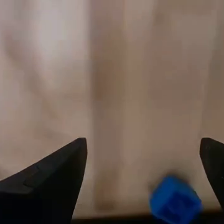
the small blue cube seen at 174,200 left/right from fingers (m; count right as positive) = 0.03
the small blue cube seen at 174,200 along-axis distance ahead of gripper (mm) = 40
